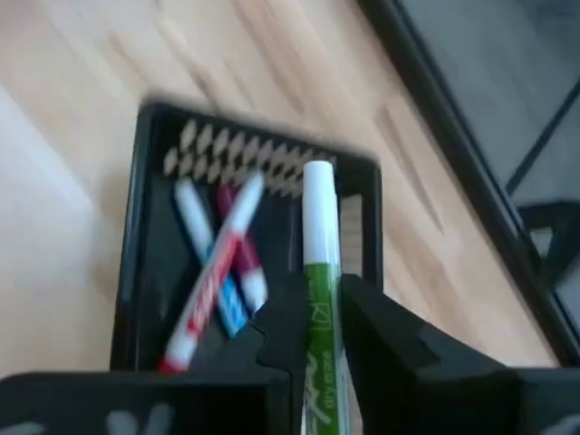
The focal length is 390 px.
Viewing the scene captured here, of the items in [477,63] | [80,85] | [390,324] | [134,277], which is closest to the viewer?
[390,324]

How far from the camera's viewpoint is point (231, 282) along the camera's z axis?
186 mm

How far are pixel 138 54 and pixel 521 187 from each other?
2218mm

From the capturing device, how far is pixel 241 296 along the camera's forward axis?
18.8 centimetres

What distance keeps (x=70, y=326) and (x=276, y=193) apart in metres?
0.11

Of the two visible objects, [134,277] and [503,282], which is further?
[503,282]

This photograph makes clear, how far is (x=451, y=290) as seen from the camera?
28.8 centimetres

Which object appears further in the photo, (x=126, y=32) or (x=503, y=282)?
(x=503, y=282)

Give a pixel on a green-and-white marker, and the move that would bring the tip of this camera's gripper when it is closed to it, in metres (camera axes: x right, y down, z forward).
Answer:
[317,260], offset (-0.002, -0.008, -0.006)

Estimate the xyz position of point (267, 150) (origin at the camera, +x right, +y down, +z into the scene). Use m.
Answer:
(-0.010, -0.029, 0.173)

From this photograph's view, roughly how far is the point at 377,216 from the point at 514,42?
256.6cm

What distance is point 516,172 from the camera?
78.94 inches

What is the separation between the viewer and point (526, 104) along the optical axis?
2175mm

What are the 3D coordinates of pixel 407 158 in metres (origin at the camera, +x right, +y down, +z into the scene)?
(0.085, -0.042, 0.285)

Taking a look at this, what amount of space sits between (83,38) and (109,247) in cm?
9.8

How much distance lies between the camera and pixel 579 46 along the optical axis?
2715 mm

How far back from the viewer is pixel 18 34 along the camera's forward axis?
0.544ft

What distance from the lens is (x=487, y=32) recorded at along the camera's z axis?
207.9 cm
